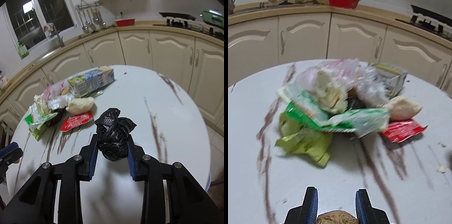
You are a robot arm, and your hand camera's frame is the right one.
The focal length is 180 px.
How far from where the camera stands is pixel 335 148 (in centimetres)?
22.6

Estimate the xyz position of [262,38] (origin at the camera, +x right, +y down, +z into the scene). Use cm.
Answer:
(-37.9, -38.5, 84.0)

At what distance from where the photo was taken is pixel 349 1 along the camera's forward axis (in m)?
1.249

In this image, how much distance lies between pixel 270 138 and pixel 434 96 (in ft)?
1.167

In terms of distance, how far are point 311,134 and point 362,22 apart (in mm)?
1055

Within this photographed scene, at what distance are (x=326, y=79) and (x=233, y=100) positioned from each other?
17.7 cm

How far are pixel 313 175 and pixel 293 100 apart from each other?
0.089 metres

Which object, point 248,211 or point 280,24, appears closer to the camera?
point 248,211

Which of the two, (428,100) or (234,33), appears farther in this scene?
(234,33)

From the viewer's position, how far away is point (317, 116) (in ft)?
0.689

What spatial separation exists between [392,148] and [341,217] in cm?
15.8

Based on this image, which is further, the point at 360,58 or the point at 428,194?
the point at 360,58

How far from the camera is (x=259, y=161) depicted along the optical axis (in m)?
0.195

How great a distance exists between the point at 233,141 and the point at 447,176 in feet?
0.940

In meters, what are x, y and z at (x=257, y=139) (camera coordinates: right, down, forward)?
(-0.106, 0.032, 0.223)

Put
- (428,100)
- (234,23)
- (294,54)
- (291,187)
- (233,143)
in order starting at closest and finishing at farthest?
(291,187), (233,143), (428,100), (234,23), (294,54)

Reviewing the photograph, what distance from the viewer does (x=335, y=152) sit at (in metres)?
0.220

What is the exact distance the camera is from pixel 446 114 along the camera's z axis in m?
0.337

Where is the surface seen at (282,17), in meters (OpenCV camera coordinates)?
(-0.293, -0.515, 0.876)

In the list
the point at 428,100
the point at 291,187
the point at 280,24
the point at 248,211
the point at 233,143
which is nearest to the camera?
the point at 248,211

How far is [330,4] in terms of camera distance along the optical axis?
130.2 cm

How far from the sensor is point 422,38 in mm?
904

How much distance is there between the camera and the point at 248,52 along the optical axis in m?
0.806
